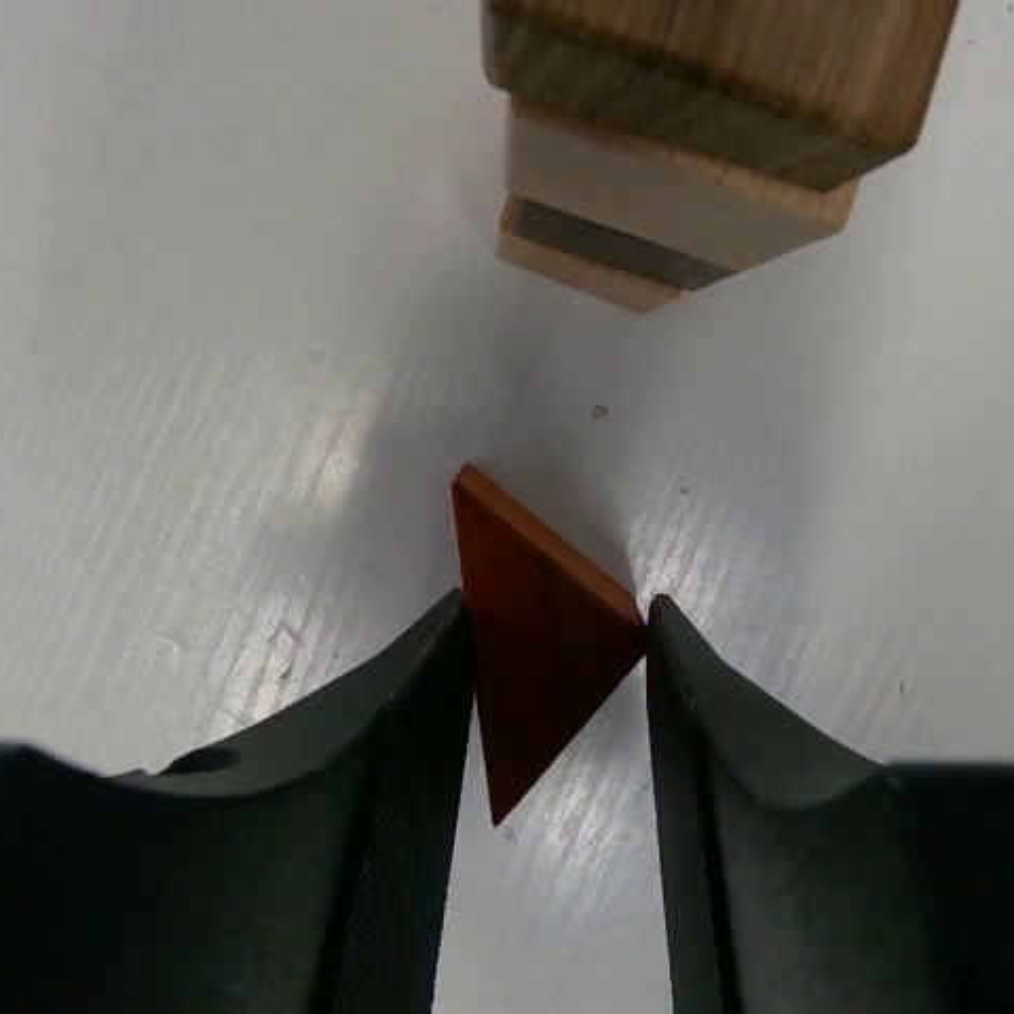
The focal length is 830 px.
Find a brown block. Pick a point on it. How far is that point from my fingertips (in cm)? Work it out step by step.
Where the fingertips would meet: pixel (559, 610), depth ≈ 14.9 cm
Brown block: pixel (810, 94), depth ≈ 5.2 cm
Forward = object depth − fingertip depth = 5.2 − 14.9 = -9.7 cm
Right of the fingertips ≈ 2.0 cm
Down from the fingertips ≈ -4.4 cm
Distance = √(forward² + right² + down²) = √((-9.7)² + 2.0² + (-4.4)²) = 10.8 cm
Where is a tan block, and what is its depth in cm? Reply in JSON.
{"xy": [626, 290], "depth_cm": 13.9}
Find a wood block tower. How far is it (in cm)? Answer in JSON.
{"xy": [691, 138], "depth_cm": 6.2}
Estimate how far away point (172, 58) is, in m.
0.140
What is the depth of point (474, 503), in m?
0.133
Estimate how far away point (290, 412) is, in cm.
15.1
